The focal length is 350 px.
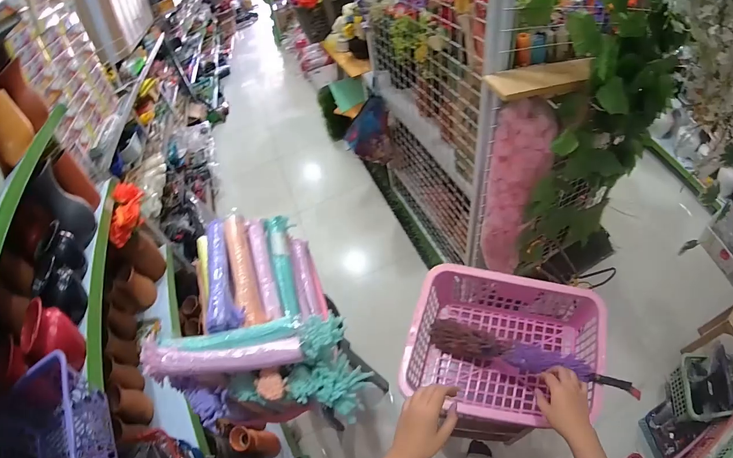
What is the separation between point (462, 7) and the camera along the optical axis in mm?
663

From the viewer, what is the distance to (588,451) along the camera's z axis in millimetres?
363

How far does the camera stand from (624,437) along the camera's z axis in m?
1.006

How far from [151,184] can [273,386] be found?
133.5 cm

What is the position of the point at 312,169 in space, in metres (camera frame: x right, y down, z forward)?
(-1.115, -1.196, 7.027)

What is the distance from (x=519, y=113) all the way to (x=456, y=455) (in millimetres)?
1210

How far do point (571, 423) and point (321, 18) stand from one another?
224.5cm

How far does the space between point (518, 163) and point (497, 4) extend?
38.4 cm

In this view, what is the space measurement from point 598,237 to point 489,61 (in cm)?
140.4

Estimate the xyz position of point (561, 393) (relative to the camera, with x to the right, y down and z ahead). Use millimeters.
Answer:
(304, 265, 458)

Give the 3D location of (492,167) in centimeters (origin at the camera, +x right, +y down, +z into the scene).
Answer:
(30.3, -15.3, 81.6)

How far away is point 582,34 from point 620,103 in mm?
187

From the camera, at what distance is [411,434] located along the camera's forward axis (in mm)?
423

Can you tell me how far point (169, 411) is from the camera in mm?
1120

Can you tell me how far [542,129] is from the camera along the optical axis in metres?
0.704

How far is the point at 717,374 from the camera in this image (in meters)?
0.825

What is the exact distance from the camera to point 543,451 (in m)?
1.066

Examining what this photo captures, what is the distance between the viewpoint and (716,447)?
60.8 cm
